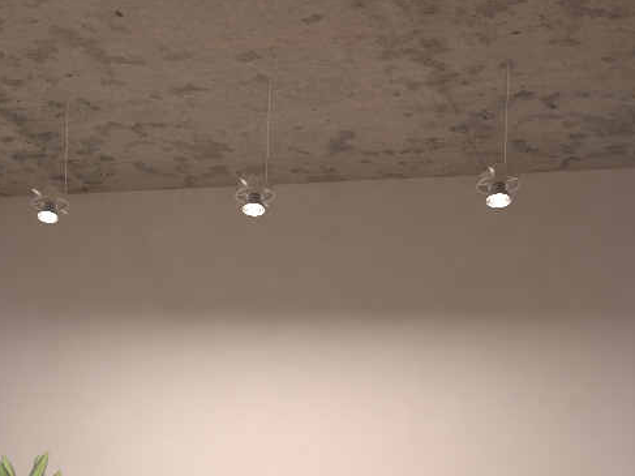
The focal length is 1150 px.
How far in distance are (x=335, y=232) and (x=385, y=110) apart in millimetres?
730

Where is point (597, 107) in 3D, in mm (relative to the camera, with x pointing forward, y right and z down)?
(4031, 935, -426)

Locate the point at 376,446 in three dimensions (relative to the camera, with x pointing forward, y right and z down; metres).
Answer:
(4.38, 0.23, 0.80)

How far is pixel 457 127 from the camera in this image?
14.0 feet

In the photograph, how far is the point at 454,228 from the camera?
15.1 feet

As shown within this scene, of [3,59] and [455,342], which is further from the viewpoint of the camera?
[455,342]

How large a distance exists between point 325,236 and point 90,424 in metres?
1.28

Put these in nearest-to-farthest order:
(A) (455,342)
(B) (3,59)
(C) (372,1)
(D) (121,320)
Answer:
(C) (372,1) → (B) (3,59) → (A) (455,342) → (D) (121,320)

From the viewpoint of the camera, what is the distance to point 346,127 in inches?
172

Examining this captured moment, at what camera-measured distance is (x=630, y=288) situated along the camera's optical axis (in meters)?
4.29

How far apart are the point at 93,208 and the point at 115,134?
2.25 ft

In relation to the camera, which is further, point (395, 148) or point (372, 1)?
point (395, 148)

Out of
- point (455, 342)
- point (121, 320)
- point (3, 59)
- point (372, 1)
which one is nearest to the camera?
point (372, 1)

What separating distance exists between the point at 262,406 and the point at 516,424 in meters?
1.02

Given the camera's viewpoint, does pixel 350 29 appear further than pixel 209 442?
No

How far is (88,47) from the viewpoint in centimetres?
398

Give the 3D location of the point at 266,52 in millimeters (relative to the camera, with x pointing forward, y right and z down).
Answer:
(3897, -170, -600)

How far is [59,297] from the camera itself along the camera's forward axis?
201 inches

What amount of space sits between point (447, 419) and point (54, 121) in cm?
192

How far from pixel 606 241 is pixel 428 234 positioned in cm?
68

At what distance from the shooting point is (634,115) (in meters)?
4.06

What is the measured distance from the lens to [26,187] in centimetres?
527

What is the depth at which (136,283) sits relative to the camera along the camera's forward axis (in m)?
5.01
